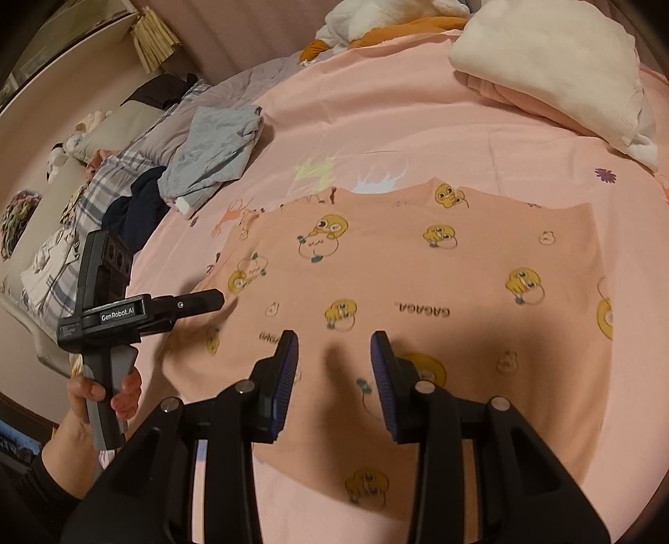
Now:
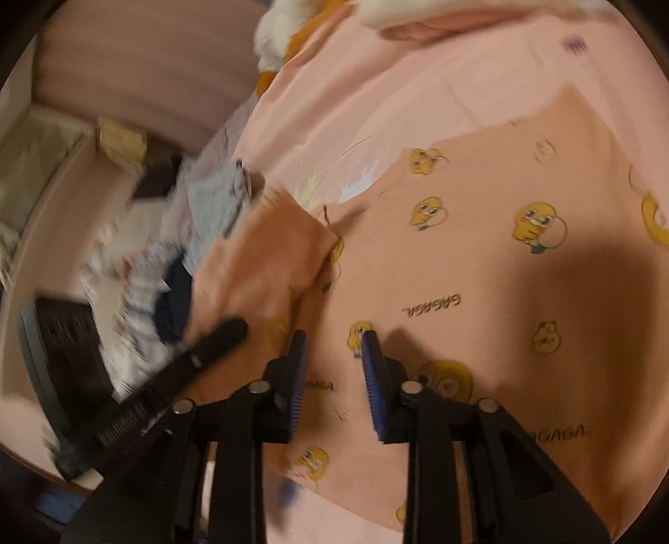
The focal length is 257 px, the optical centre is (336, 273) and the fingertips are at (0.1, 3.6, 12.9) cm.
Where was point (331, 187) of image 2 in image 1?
[348, 174]
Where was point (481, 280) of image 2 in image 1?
[470, 306]
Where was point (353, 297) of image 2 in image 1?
[344, 276]
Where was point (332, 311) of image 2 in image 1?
[317, 281]
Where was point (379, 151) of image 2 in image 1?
[407, 167]
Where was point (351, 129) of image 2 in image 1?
[386, 135]
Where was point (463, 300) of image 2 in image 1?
[452, 315]
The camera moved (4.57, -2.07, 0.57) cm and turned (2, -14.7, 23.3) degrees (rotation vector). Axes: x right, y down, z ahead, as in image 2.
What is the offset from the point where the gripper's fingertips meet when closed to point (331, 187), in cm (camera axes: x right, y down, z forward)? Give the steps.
Same point in image 1: (348, 174)
Lens distortion: small
Corrected for the turn = (348, 174) rotated by (-2, 14.7, -23.3) degrees = (374, 172)
Disparity in x = 374 - 331 = 43 px
Pixels from centre = 374 - 336 = 38 px
Depth = (focal length × move right - pixels from centre × move ahead) / disparity = (257 × 4.57 - 38 × 0.57) / 43 = (1174.49 - 21.66) / 43 = 1152.83 / 43 = 26.8 cm
Right of the camera ≈ -0.5 cm
Down from the camera ≈ -9.3 cm
From the fingertips = (right, down, depth) - fingertips = (-0.5, -9.3, 26.8) - (0.1, 3.6, 12.9) = (-0.6, -12.9, 13.9) cm
Is that point where the fingertips would close? no
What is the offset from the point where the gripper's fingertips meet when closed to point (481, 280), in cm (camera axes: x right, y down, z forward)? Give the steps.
Same point in image 1: (470, 306)
Lens distortion: noticeable, but triangulation still works here
Corrected for the turn = (470, 306) rotated by (-2, 14.7, -23.3) degrees = (573, 240)
Disparity in x = 573 - 481 = 92 px
Pixels from centre = 573 - 336 = 237 px
Depth = (focal length × move right - pixels from centre × move ahead) / disparity = (257 × 4.57 - 237 × 0.57) / 92 = (1174.49 - 135.09) / 92 = 1039.4 / 92 = 11.3 cm
Right of the camera ≈ 7.2 cm
Down from the camera ≈ 0.3 cm
From the fingertips = (right, down, depth) - fingertips = (7.2, 0.3, 11.3) - (0.1, 3.6, 12.9) = (7.1, -3.3, -1.6) cm
Is that point where the fingertips would close? no
